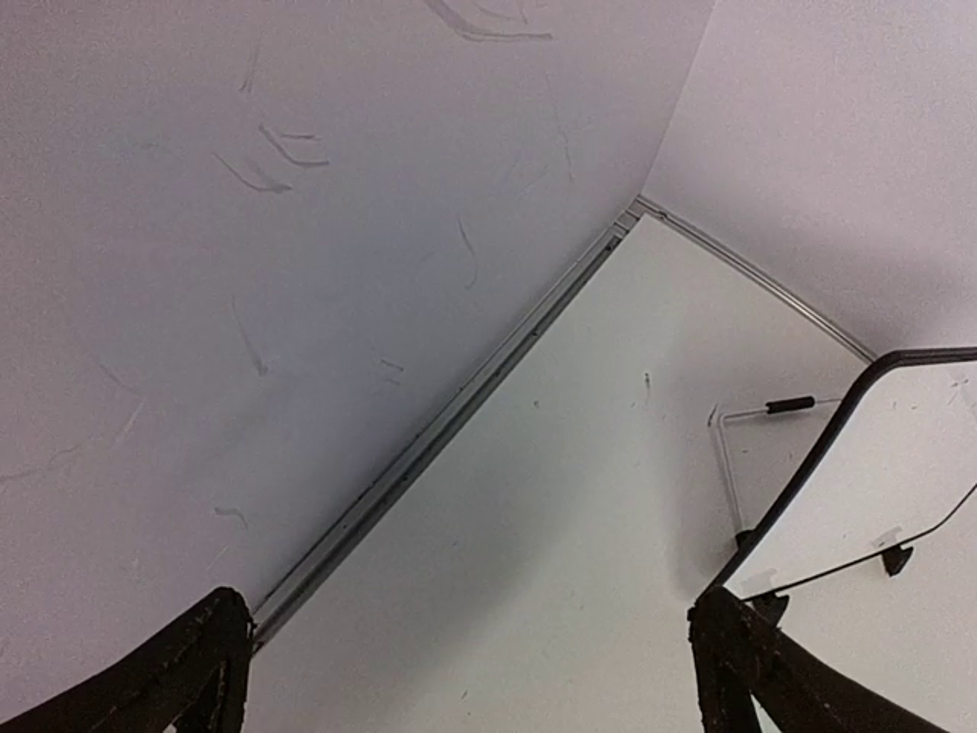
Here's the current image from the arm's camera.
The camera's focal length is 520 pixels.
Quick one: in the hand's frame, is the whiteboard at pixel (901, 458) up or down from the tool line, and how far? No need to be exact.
Go 2 inches down.
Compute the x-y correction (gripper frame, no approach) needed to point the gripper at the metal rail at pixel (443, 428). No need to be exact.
Shift 1 inch left and 5 inches down.
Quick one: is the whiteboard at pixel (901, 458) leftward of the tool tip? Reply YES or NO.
NO.
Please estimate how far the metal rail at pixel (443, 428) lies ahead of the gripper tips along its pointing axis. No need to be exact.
10 inches.
